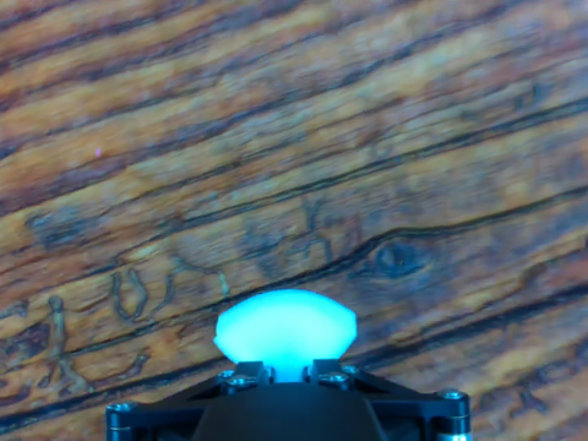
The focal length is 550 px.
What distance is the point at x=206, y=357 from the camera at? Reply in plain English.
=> 28.5 centimeters, roughly.
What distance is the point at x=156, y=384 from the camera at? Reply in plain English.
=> 28.4 centimeters, roughly.
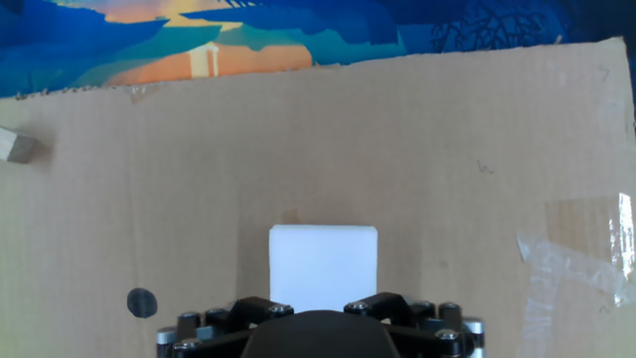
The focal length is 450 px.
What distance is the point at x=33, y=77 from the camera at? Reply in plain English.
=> 33.2 centimeters, roughly.
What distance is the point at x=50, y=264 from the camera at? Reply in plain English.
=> 32.8 centimeters, roughly.
